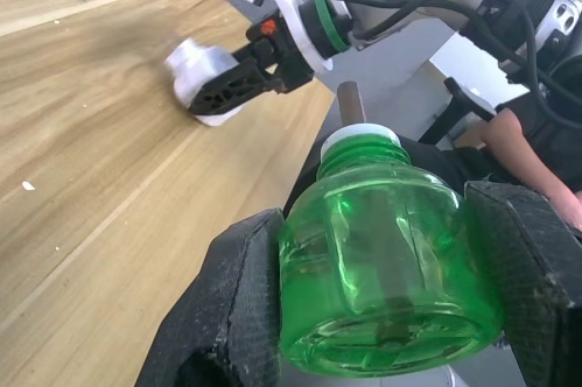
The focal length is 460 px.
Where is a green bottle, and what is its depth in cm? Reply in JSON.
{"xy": [387, 296], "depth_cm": 7.2}
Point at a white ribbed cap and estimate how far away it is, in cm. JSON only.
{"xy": [356, 129], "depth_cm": 11.6}
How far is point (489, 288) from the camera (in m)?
0.078
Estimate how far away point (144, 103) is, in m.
0.369
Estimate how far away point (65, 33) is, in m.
0.351
